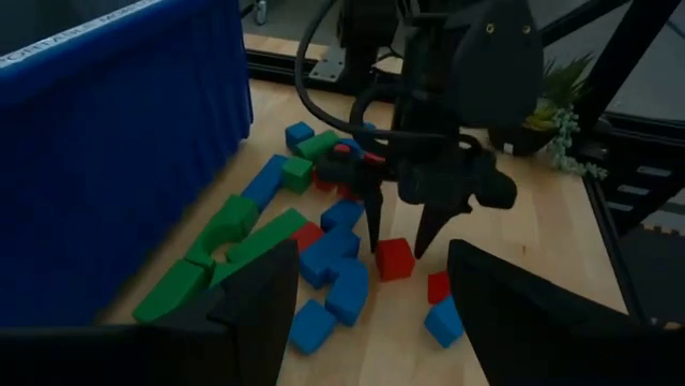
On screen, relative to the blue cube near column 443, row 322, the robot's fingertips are higher.
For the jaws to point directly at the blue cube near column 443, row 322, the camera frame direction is down.
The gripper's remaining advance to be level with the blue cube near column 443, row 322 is 14.6 cm.
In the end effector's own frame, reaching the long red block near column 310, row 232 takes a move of 4.8 cm left, 10.8 cm down and 24.1 cm forward.
